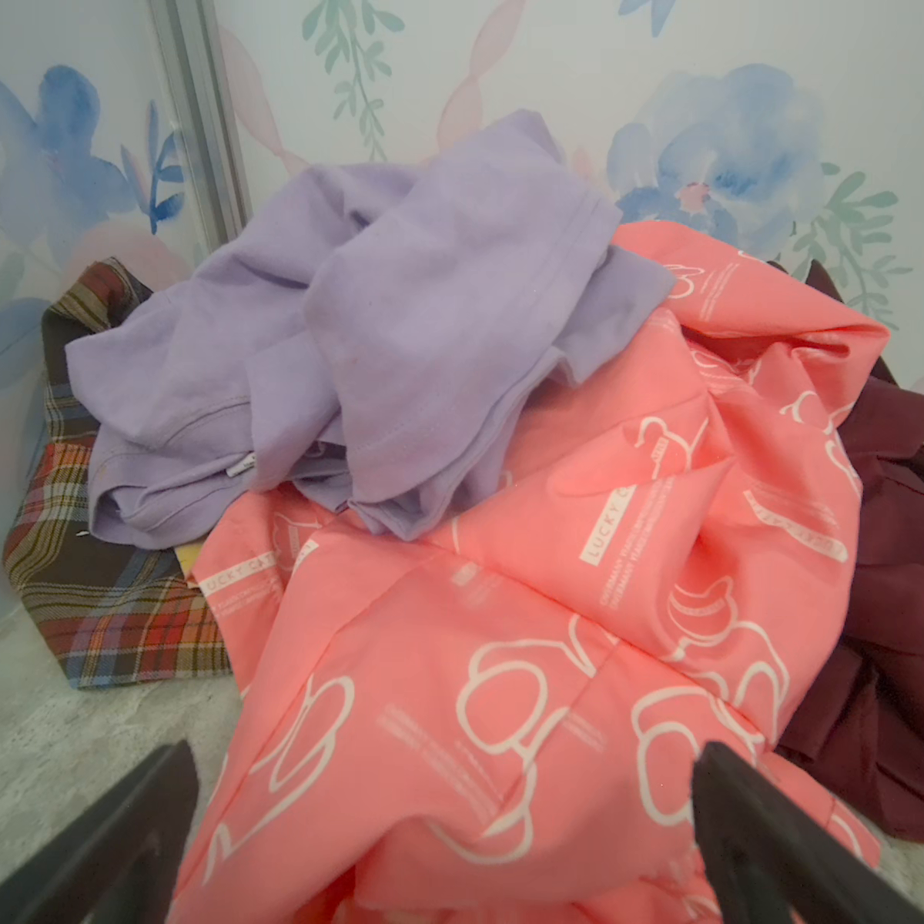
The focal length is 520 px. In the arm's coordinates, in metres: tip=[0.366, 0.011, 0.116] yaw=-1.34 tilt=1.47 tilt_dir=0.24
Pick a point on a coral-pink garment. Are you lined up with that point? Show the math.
Coral-pink garment: pixel (491, 681)
Spot straight below the gripper: (439, 799)
Gap right in the image ≈ 0.013 m
Gap up in the image ≈ 0.028 m
Image right, in the arm's axes = (cos(yaw), sin(yaw)) = (cos(-1.34), sin(-1.34)) = (0.229, -0.973)
Image up, in the arm's axes = (-sin(yaw), cos(yaw)) = (0.973, 0.229)
Move = gap right · image right + gap up · image up = 0.013 · (0.229, -0.973) + 0.028 · (0.973, 0.229) = (0.030, -0.006) m
Target = tip + move = (0.366, 0.011) + (0.030, -0.006) = (0.396, 0.005) m
Distance to move = √(0.030² + (-0.006)²) = 0.031 m
Lined up (within 0.02 m)? 0.031 ≥ 0.02, so no
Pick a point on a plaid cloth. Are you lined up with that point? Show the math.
Plaid cloth: pixel (127, 627)
Spot straight below the gripper: (439, 799)
Gap right in the image ≈ -0.145 m
Gap up in the image ≈ 0.114 m
Image right, in the arm's axes = (cos(yaw), sin(yaw)) = (cos(-1.34), sin(-1.34)) = (0.229, -0.973)
Image up, in the arm's axes = (-sin(yaw), cos(yaw)) = (0.973, 0.229)
Move = gap right · image right + gap up · image up = -0.145 · (0.229, -0.973) + 0.114 · (0.973, 0.229) = (0.078, 0.167) m
Target = tip + move = (0.366, 0.011) + (0.078, 0.167) = (0.444, 0.178) m
Distance to move = √(0.078² + 0.167²) = 0.184 m
Lined up (within 0.02 m)? 0.184 ≥ 0.02, so no
